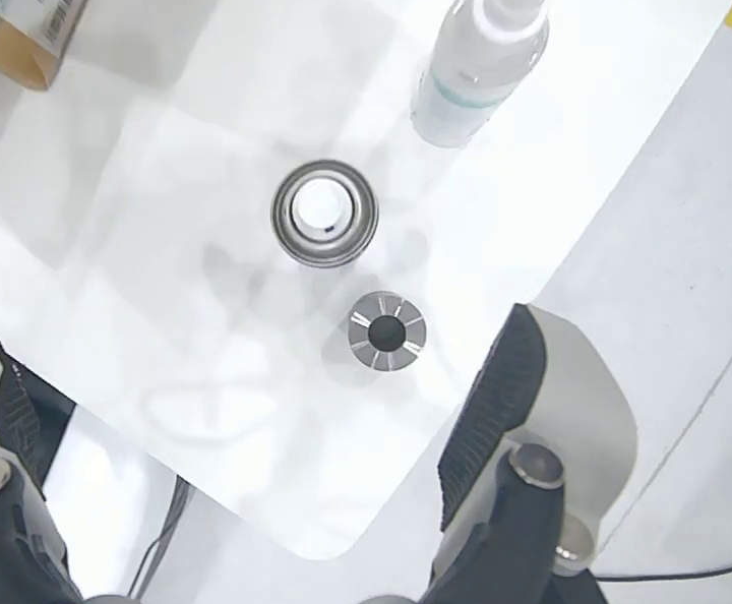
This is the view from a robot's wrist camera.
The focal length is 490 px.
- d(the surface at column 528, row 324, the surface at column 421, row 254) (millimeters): 191
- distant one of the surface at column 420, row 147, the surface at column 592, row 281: surface at column 592, row 281
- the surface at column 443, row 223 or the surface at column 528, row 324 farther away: surface at column 443, row 223
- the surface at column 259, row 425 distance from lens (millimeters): 301
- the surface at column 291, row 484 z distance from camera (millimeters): 305
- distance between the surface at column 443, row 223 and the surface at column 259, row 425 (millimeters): 164
